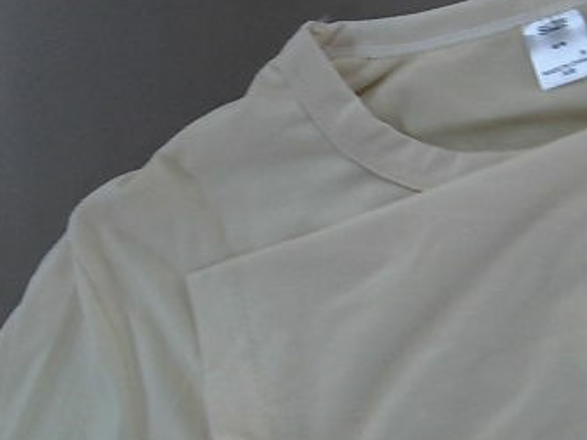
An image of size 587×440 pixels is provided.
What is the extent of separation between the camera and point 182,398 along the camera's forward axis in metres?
0.32

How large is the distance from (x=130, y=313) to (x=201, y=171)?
6.4 cm

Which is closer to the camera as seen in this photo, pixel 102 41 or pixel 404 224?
pixel 404 224

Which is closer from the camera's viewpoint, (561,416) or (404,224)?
(561,416)

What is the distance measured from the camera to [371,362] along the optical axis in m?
0.29

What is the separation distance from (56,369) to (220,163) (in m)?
0.11

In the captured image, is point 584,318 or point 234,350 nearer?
point 584,318

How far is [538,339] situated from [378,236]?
0.214ft

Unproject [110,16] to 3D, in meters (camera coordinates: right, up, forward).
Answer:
(-0.081, 0.090, 0.350)

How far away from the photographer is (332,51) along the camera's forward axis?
31.3 cm

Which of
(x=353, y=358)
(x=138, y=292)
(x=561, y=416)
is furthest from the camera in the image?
(x=138, y=292)

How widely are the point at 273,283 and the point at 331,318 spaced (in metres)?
0.03

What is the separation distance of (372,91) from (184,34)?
88mm

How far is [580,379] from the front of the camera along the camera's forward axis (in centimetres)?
26.8

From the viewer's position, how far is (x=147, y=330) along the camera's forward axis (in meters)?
0.33

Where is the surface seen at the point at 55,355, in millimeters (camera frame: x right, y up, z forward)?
(-99, -56, 341)

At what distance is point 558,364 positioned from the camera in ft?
0.89

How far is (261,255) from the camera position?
1.034 feet

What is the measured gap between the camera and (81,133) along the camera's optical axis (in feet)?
1.15

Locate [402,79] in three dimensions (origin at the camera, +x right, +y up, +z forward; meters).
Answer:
(0.041, 0.053, 0.303)

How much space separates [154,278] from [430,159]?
12.1 centimetres

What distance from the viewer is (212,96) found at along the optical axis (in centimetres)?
33.0

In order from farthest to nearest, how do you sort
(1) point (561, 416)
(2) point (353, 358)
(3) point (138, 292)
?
(3) point (138, 292) → (2) point (353, 358) → (1) point (561, 416)
